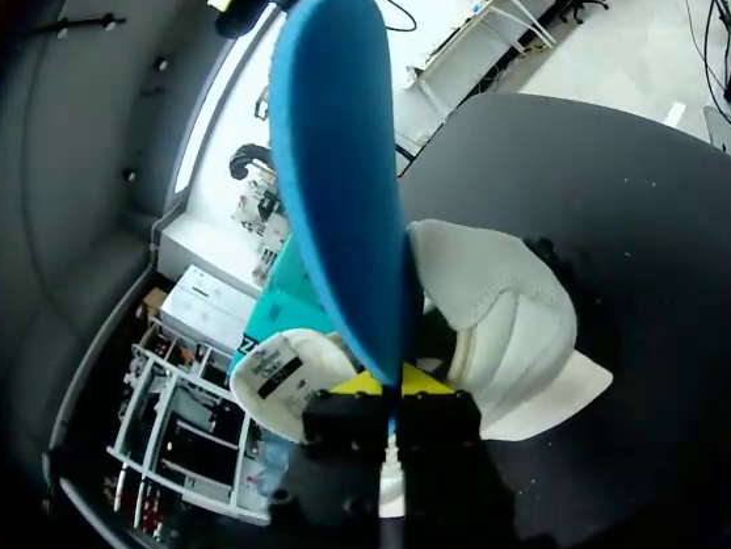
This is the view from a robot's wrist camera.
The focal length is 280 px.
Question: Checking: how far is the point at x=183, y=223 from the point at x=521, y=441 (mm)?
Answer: About 4549 mm.

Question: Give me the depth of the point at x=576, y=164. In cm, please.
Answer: About 17.6 cm.

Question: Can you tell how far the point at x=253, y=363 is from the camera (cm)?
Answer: About 13.9 cm.

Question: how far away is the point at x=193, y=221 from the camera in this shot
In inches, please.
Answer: About 144.2 in.

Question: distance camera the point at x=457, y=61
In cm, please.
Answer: About 214.1 cm.

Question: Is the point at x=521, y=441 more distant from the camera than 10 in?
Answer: No.

